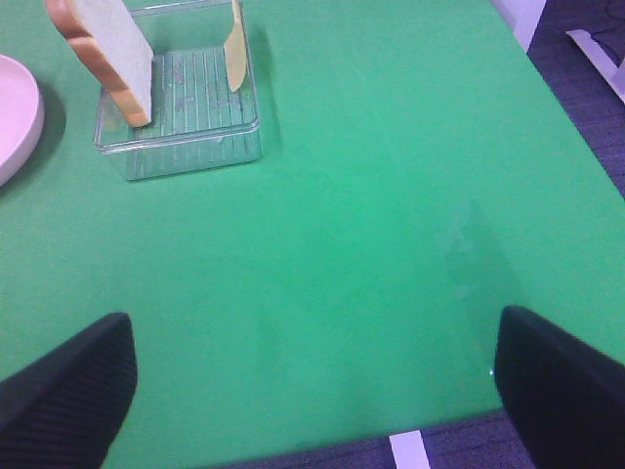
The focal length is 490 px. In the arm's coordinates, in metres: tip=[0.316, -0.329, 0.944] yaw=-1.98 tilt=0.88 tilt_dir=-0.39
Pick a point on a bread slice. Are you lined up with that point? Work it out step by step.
Bread slice: pixel (99, 28)
Where the gripper would land if lowered straight down: (310, 434)
Error right in the picture ≈ -0.167 m
Error up in the picture ≈ 0.292 m
Picture right, in the arm's axes = (cos(yaw), sin(yaw)) = (cos(-1.98), sin(-1.98)) = (-0.398, -0.917)
Picture up, in the arm's axes = (-sin(yaw), cos(yaw)) = (0.917, -0.398)
Move = error right · picture right + error up · picture up = -0.167 · (-0.398, -0.917) + 0.292 · (0.917, -0.398) = (0.334, 0.037) m
New position = tip + move = (0.316, -0.329) + (0.334, 0.037) = (0.650, -0.292) m
Length of the move = √(0.334² + 0.037²) = 0.336 m
Lined up (within 0.02 m)? 0.336 ≥ 0.02, so no
